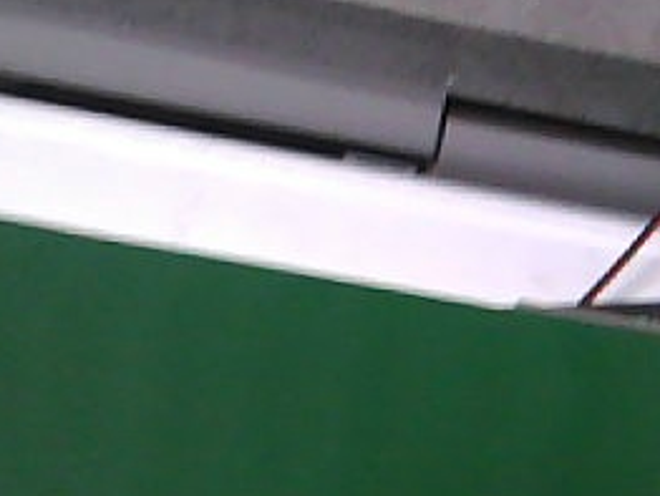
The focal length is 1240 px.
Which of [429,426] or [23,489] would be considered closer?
[23,489]

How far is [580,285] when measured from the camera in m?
0.58

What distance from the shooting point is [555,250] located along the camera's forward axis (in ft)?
1.98

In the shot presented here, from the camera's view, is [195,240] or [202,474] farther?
[195,240]

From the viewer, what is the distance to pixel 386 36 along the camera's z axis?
0.59 meters

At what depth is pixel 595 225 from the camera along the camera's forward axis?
2.047 feet

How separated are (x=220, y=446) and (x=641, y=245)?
28.5 cm

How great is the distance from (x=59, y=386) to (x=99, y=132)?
0.27 metres

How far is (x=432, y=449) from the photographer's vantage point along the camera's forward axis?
39.1cm

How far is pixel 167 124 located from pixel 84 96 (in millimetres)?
43

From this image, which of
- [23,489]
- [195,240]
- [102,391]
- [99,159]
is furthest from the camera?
[99,159]

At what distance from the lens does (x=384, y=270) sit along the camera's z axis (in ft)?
1.89

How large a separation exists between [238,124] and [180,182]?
0.168 ft

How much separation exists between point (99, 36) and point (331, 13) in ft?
0.39

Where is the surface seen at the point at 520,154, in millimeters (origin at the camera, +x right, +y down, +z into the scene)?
(97, -48, 627)

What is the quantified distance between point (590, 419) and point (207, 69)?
0.996ft

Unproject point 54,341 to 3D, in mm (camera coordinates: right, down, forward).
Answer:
(-89, 30, 413)

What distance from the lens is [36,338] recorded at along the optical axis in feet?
1.35

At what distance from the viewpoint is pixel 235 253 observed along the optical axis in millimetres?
575

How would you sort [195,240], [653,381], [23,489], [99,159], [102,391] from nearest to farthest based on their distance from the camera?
[23,489], [102,391], [653,381], [195,240], [99,159]

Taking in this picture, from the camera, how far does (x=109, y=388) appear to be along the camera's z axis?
1.305 feet

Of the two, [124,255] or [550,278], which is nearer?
[124,255]

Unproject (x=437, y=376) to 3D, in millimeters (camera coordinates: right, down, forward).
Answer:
(36, 44, 418)
